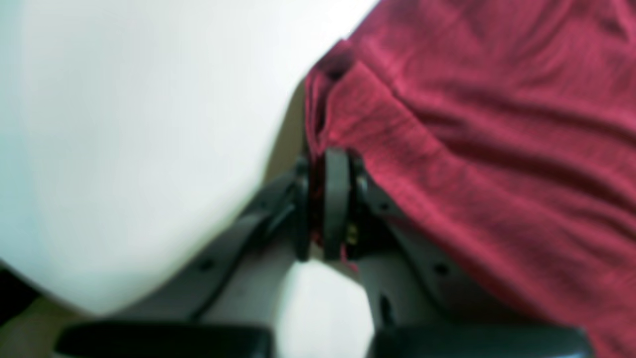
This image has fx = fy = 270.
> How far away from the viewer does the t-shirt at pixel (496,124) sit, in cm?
14.7 centimetres
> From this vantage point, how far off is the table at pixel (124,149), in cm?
11.6 centimetres
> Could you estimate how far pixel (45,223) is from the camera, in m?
0.114 metres
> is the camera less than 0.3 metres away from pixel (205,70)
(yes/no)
yes
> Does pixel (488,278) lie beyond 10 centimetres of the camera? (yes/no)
yes
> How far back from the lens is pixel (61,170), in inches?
4.4 inches
